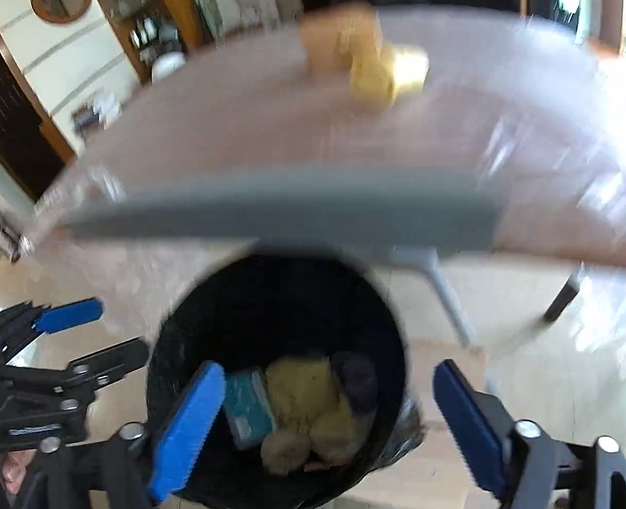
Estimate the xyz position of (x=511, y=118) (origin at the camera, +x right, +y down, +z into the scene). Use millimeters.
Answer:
(118, -87, 152)

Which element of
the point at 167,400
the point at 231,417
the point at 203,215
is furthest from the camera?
the point at 231,417

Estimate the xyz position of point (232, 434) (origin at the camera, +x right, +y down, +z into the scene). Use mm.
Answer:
(-87, 184, 281)

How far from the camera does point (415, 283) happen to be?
3.362ft

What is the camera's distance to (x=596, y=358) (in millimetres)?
651

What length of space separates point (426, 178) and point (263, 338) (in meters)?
0.279

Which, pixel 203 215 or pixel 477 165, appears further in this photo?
pixel 203 215

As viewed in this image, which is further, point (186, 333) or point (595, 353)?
point (595, 353)

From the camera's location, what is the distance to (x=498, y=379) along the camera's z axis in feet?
2.461

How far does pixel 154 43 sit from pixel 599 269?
8.357 ft

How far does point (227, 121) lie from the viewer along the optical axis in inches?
9.01

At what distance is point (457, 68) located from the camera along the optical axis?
0.207m

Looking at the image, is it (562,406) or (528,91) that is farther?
(562,406)

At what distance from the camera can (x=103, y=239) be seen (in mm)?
216

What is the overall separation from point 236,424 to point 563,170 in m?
0.344

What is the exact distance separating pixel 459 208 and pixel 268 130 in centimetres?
13.7

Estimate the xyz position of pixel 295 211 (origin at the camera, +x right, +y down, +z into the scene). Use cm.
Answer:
(-0.8, -1.9, 14.2)

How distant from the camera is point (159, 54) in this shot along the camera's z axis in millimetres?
1735

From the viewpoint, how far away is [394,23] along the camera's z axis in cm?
32.5

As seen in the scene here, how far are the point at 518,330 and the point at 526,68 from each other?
860 millimetres

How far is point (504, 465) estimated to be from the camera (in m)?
0.054

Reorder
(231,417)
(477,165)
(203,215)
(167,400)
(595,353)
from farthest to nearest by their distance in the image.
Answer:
(595,353)
(231,417)
(167,400)
(203,215)
(477,165)

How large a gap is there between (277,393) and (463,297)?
2.675 ft
